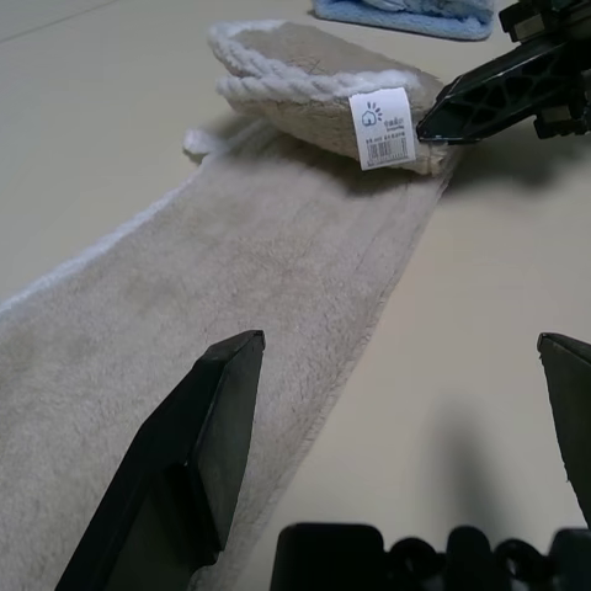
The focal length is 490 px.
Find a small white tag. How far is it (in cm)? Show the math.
Position in the image: (381, 127)
Edges: (377, 91), (391, 167)
Apparent size = √((391 − 377)² + (167 − 91)²) = 77 px
Real size ≈ 3.6 cm
Distance = focal length × real size ÷ apparent size = 490 × 3.6 ÷ 77 = 22.9 cm
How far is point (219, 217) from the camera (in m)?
0.239
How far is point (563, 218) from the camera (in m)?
0.257
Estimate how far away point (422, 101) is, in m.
0.244
